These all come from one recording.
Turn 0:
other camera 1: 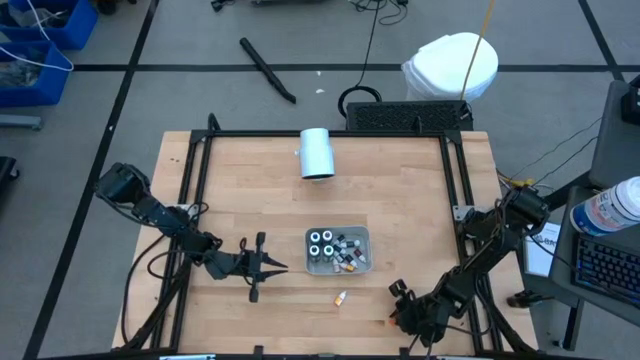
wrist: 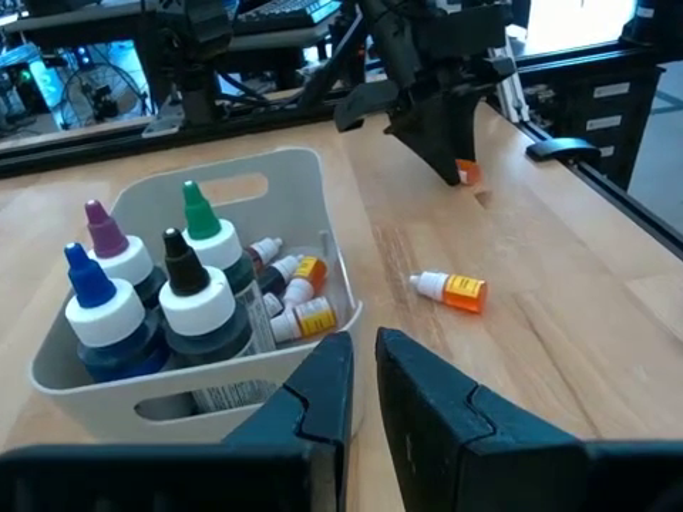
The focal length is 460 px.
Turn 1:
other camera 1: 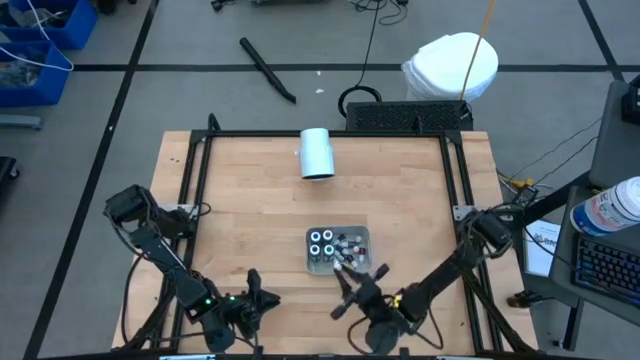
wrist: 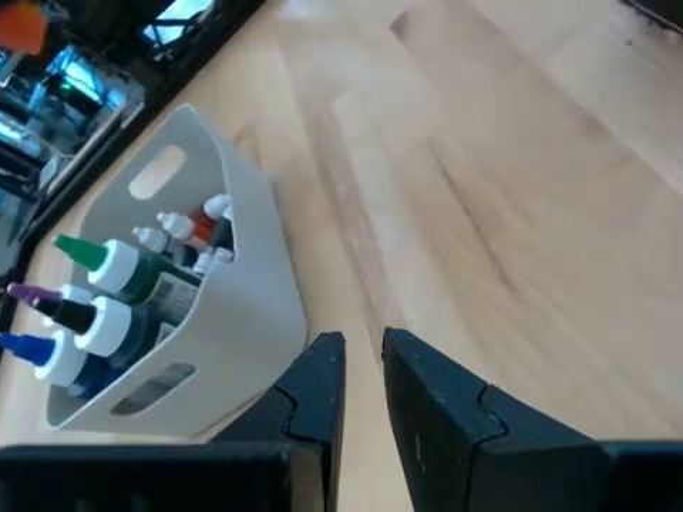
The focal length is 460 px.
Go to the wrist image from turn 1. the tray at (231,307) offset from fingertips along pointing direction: 9.6 centimetres
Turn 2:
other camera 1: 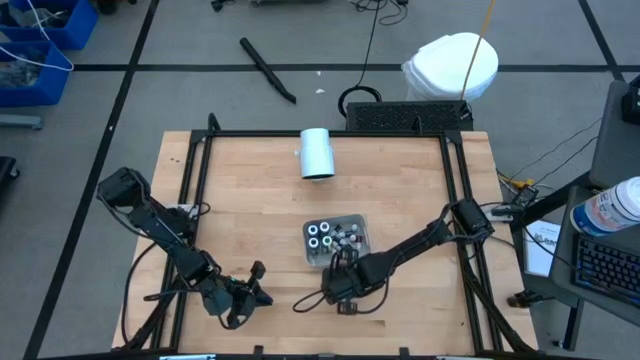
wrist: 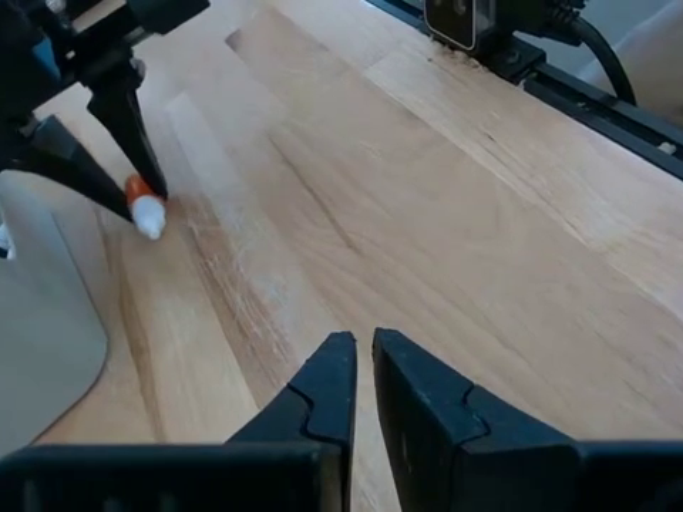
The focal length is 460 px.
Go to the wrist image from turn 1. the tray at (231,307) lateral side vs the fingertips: left
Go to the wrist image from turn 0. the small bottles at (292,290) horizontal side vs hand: left
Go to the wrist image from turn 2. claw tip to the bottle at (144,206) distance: 19.0 centimetres
